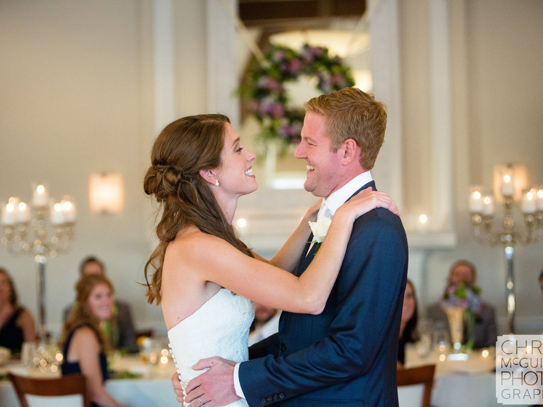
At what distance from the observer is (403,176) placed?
682 cm

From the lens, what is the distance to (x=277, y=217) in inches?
263

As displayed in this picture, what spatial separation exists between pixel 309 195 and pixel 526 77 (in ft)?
8.60

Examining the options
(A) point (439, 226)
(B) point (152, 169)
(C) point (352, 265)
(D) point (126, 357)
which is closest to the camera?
(C) point (352, 265)

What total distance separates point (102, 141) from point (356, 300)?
5.70m

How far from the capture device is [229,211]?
7.93ft

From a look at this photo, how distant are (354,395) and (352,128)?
34.1 inches

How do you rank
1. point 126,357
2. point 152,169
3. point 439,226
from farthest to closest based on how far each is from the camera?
point 439,226 > point 126,357 > point 152,169

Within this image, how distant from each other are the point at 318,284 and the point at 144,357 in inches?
117

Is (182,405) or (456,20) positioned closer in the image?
(182,405)

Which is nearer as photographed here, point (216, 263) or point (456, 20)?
point (216, 263)

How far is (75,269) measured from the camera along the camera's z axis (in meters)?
7.18

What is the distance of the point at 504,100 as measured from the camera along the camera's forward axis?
6928mm

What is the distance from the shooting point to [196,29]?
6.89 metres

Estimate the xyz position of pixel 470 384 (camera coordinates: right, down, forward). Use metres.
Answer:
(1.23, 1.12, 4.09)

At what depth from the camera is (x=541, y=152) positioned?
6886 mm

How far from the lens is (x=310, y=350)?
2.01 meters

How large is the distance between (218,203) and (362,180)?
0.52m

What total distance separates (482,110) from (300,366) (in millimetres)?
5554

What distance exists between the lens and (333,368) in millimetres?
1964

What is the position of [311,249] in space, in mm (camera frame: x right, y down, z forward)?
(137, 158, 2260)

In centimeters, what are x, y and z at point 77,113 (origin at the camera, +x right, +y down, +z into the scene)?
(-213, -99, 719)

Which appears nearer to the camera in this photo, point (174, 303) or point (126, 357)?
point (174, 303)
